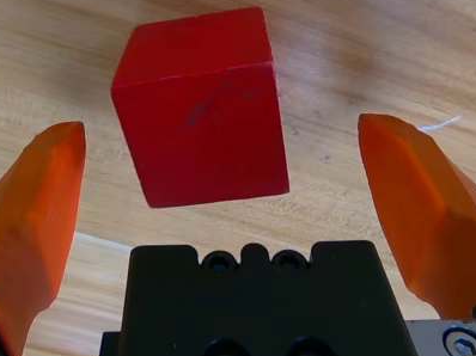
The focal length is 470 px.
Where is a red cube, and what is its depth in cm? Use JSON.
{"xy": [193, 83], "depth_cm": 10.8}
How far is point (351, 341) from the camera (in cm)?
5.7
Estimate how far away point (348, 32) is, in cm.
14.5
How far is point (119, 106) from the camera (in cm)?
11.2
